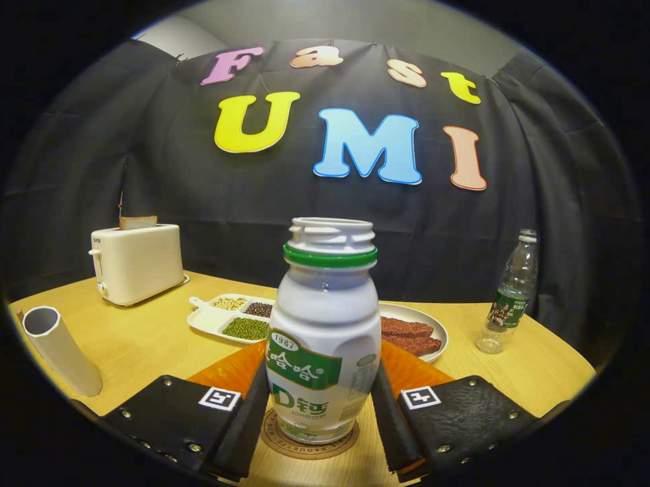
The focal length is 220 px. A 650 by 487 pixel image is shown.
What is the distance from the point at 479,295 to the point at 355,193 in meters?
0.588

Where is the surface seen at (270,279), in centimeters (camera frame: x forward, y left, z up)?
(66.8, 17.0, -12.6)

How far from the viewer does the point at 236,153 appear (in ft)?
2.164

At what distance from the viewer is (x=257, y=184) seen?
0.653 m

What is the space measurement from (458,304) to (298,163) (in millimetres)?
628

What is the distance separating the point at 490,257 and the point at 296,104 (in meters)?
0.898

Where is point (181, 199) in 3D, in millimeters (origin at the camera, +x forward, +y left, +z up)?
(691, 537, 197)

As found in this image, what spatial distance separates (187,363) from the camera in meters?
0.188

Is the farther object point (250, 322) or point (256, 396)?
point (250, 322)

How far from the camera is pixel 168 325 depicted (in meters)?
0.265

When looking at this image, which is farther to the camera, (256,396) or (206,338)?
(206,338)

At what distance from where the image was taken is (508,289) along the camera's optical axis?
22.6 centimetres

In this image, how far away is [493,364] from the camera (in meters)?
0.200

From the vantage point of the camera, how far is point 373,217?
2.074 ft

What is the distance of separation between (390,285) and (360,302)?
0.604 metres

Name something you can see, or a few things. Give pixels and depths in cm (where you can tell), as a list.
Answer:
- white cup (59, 348)
- orange mat (230, 372): 8.5 cm
- wooden worktop (156, 338): 22.0 cm
- toaster (137, 262): 30.6 cm
- clear water bottle (511, 294)
- round coaster (308, 443)

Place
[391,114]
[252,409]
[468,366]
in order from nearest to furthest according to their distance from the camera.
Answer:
1. [252,409]
2. [468,366]
3. [391,114]

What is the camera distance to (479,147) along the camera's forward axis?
57.7 centimetres
